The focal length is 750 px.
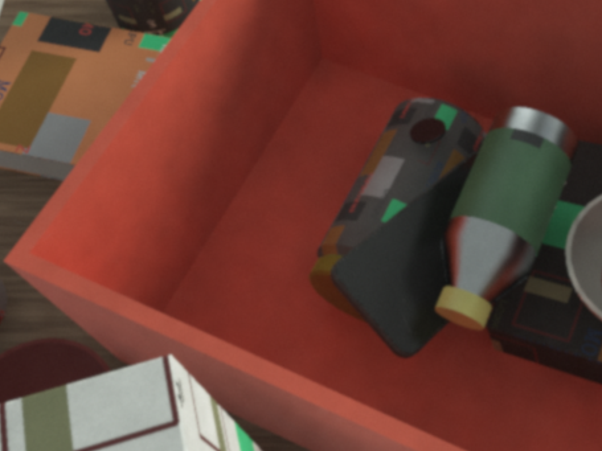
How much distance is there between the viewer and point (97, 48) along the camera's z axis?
629 millimetres

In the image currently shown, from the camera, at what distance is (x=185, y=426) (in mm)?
213

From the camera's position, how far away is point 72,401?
8.54 inches

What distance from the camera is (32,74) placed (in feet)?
2.047

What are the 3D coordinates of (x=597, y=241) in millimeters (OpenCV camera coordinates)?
(190, 10, 459)

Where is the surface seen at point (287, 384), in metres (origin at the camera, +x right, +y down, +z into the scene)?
(-0.005, 0.072, 0.344)

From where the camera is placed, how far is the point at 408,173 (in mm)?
487

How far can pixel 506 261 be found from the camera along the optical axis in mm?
407

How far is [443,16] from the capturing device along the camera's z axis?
1.698 ft

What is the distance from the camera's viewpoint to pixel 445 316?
434 millimetres

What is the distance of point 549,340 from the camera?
0.455 m
